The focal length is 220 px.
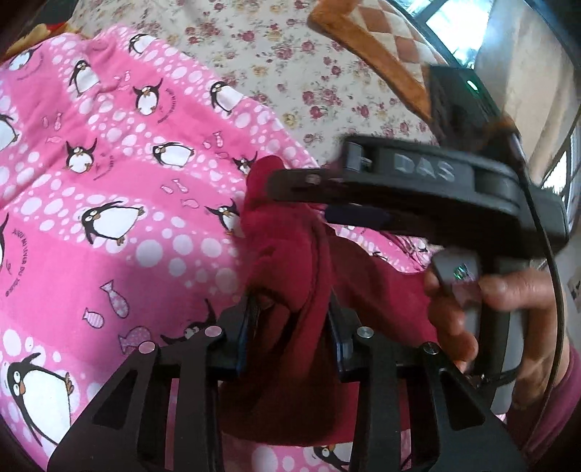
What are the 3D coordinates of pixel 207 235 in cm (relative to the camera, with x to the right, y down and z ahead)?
(-7.0, -0.2, 18.8)

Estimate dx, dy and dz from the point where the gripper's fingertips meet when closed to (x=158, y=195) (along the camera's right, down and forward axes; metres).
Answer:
(-0.118, -0.074, 0.048)

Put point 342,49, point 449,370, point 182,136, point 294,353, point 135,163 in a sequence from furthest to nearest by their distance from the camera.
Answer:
point 342,49
point 182,136
point 135,163
point 294,353
point 449,370

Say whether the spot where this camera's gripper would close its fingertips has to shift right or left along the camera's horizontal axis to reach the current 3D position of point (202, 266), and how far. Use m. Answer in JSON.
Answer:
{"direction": "left", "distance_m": 0.064}

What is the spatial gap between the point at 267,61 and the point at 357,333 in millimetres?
401

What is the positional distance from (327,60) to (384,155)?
365 mm

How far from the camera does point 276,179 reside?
5.05 inches

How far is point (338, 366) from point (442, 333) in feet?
0.260

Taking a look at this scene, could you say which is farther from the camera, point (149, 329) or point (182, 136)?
point (182, 136)

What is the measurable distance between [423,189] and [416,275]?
0.329 m

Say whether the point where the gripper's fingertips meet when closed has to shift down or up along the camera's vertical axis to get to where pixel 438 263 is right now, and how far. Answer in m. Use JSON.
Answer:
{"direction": "up", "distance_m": 0.020}

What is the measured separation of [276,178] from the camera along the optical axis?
0.419 ft

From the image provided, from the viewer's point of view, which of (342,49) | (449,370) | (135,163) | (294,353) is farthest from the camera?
(342,49)

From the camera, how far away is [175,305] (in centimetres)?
12.5

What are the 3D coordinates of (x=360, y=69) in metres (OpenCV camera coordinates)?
(0.137, -0.318, 0.319)

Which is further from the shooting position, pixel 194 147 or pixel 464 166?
pixel 194 147

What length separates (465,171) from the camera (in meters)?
0.064

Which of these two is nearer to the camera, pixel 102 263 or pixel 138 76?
pixel 102 263

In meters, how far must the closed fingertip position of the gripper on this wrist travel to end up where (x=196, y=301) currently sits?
0.061

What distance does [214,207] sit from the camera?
224mm

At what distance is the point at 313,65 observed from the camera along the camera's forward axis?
304 mm

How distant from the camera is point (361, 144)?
0.079 metres

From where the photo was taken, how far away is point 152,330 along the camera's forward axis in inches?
4.10

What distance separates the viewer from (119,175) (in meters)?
0.171

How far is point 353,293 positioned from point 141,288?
18.2 centimetres

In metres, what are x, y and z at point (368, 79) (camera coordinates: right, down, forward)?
(0.154, -0.304, 0.331)

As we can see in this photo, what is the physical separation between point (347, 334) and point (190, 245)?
5.38 inches
